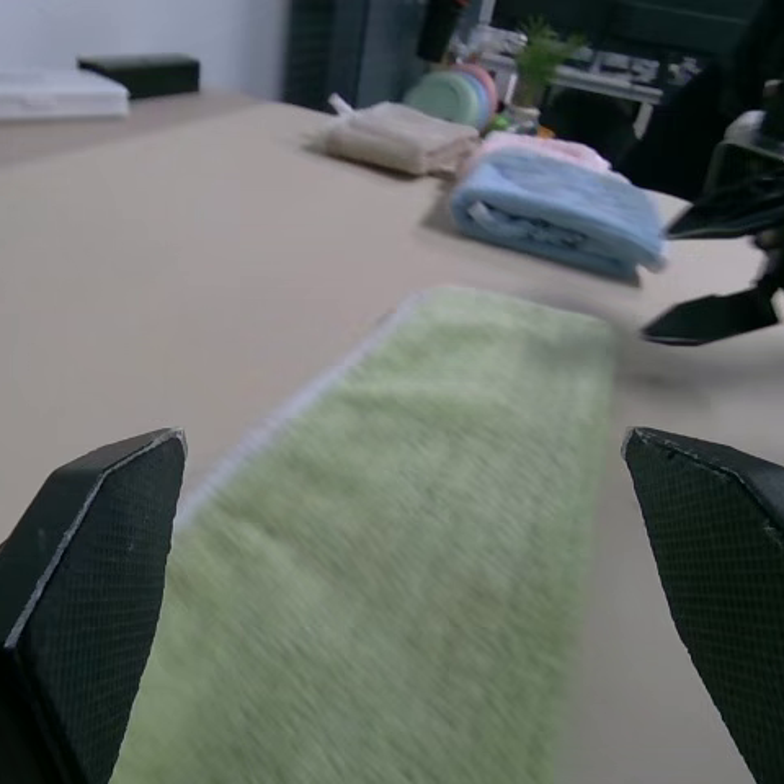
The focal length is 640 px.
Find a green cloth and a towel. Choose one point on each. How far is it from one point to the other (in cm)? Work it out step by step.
Green cloth: pixel (374, 596), depth ~ 18.3 cm
Towel: pixel (531, 203), depth ~ 47.9 cm
Gap across the image ~ 24.2 cm
Depth gap = 47.9 - 18.3 = 29.6 cm
Total distance = sqrt(gap across the image**2 + depth gap**2) = sqrt(24.2**2 + 29.6**2) = 38.2 cm
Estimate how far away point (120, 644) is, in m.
0.075
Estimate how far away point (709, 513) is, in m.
0.077
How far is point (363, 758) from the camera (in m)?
0.145
